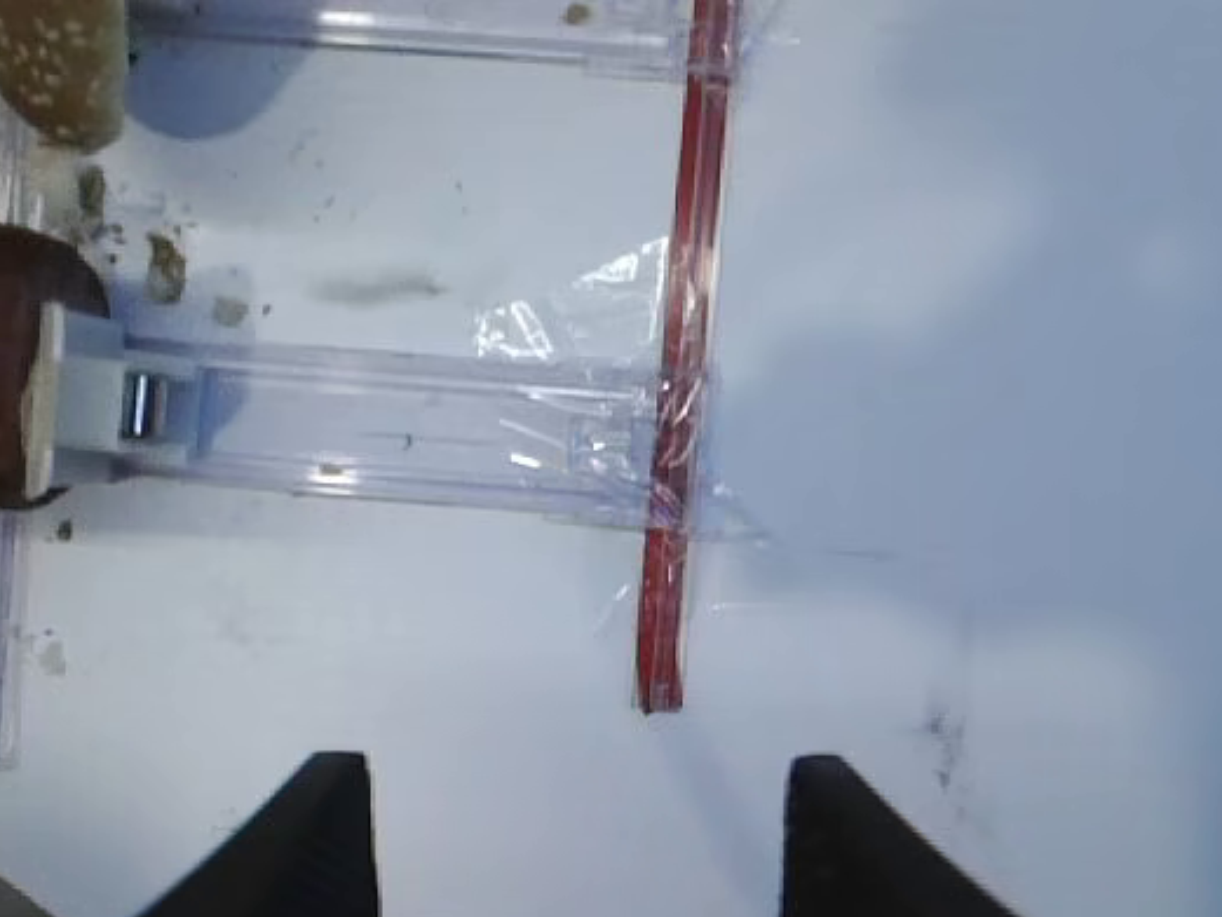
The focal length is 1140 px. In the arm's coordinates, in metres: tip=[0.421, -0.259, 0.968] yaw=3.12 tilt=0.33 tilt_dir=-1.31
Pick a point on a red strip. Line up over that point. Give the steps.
Red strip: at (711, 41)
Going straight down, the gripper lands at: (636, 623)
Error right in the image: about 0.015 m
Error up in the image: about 0.138 m
Image right, in the arm's axes = (cos(yaw), sin(yaw)) = (cos(3.12), sin(3.12)) = (-1.000, 0.022)
Image up, in the arm's axes = (-sin(yaw), cos(yaw)) = (-0.022, -1.000)
Move = error right * image right + error up * image up = 0.015 * (-1.000, 0.022) + 0.138 * (-0.022, -1.000) = (-0.018, -0.138) m
New position = tip + move = (0.421, -0.259) + (-0.018, -0.138) = (0.403, -0.397) m
Distance to move = sqrt((-0.018)^2 + (-0.138)^2) = 0.139 m
Lined up to begin with (within 0.02 m)? 0.139 >= 0.02, so no
